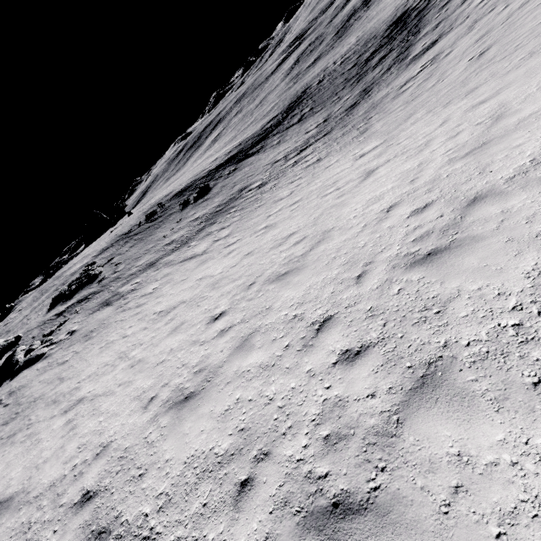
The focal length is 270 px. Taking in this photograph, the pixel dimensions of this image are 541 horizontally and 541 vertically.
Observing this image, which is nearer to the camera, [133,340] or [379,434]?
[379,434]

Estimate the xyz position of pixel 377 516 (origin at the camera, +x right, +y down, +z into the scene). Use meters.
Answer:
(1.04, 2.39, 2.62)

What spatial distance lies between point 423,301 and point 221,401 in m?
4.08

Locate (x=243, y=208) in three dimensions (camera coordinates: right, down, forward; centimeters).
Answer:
(-207, -469, 2041)

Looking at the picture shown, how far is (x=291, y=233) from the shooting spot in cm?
1079

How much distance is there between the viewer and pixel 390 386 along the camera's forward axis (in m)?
3.53

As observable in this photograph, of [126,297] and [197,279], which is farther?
[126,297]

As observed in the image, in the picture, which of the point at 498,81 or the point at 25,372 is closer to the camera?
the point at 498,81

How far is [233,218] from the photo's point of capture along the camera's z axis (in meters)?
19.5

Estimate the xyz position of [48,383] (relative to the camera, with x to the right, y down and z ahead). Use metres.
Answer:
(-9.95, 5.06, 12.12)

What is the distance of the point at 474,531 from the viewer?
2.19 meters

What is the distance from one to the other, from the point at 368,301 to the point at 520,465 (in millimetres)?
2935

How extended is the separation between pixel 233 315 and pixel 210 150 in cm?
6629

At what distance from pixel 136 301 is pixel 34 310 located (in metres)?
20.9

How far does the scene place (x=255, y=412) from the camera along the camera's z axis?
4.55 m

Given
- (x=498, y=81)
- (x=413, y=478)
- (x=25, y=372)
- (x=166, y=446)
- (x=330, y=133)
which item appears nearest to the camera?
(x=413, y=478)

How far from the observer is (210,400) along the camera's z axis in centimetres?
554

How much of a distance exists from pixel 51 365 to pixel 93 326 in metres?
2.59

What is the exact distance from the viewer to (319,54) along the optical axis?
48750 mm

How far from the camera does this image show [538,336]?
9.73ft

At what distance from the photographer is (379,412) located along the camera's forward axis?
11.0 feet

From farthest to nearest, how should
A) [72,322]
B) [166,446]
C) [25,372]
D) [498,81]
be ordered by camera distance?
[72,322] → [25,372] → [498,81] → [166,446]

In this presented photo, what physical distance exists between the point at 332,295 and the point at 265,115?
47005 mm
